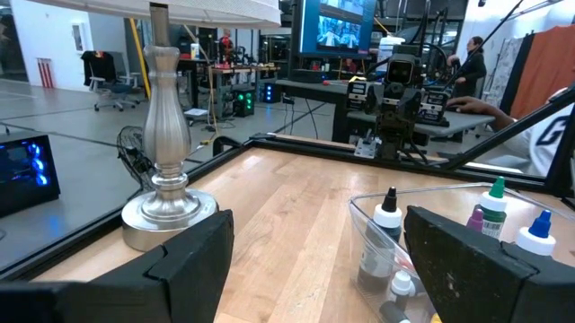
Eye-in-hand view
How far does the arm still need to advance before the fingertips are even with the small bottle at (491, 202) in millimetres? Roughly is fine. 181
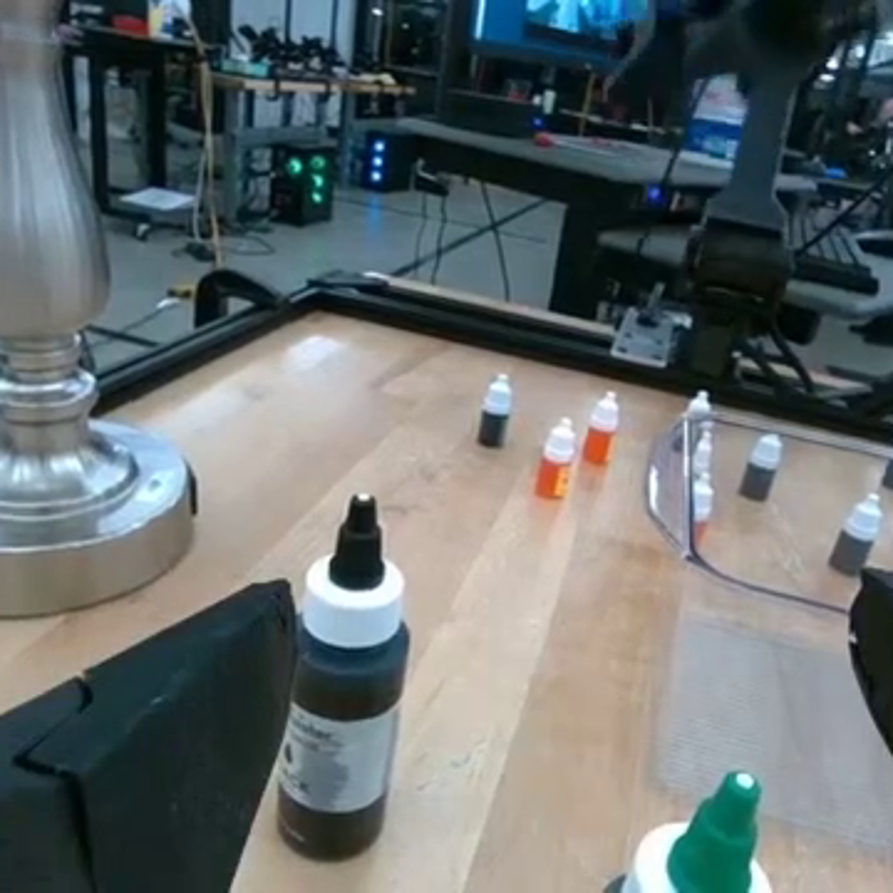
How far does the arm still need to advance before the fingertips are even with the dark bottle at (343, 728) in millimetres? Roughly is fine. 91
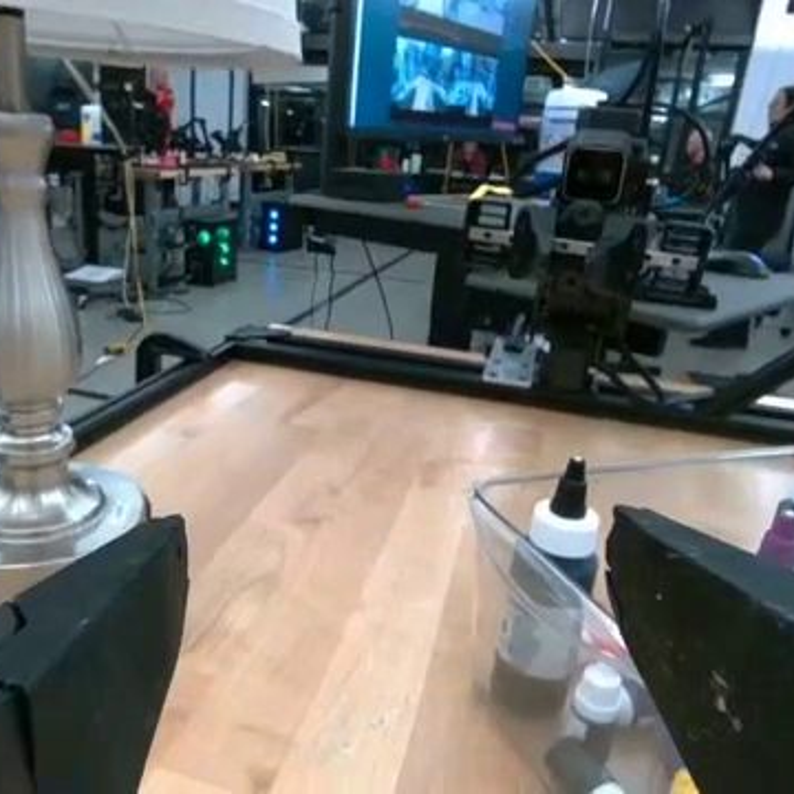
How far does the arm still need to advance before the fingertips are even with the dark bottle at (537, 651) in millimetres? Roughly is fine. 141
